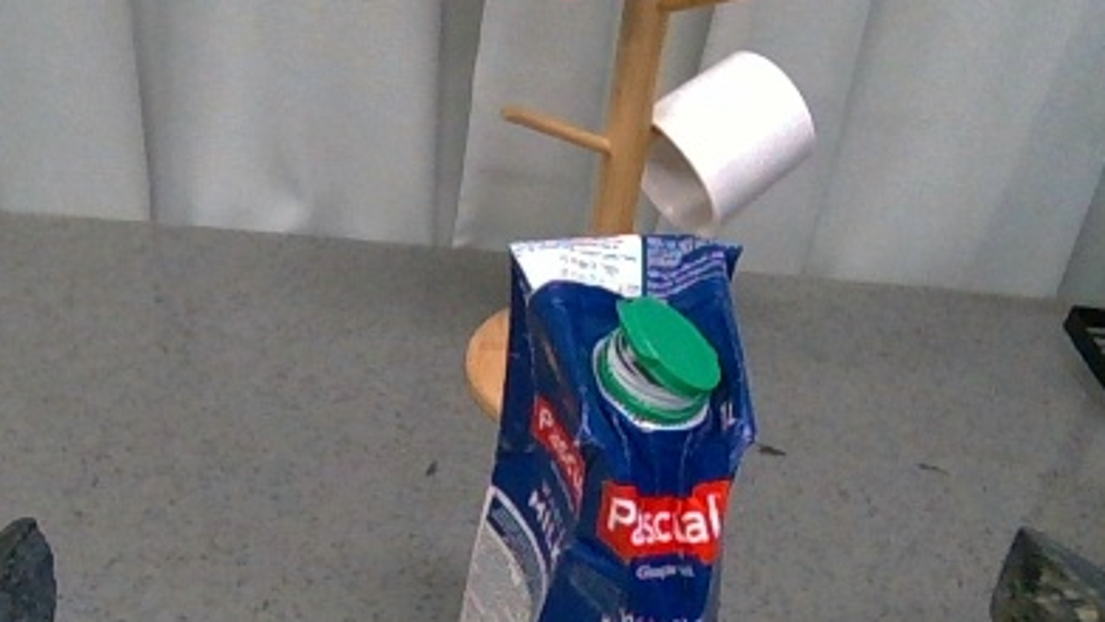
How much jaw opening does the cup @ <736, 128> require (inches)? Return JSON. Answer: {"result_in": 3}
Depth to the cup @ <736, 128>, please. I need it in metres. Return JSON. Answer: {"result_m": 0.52}
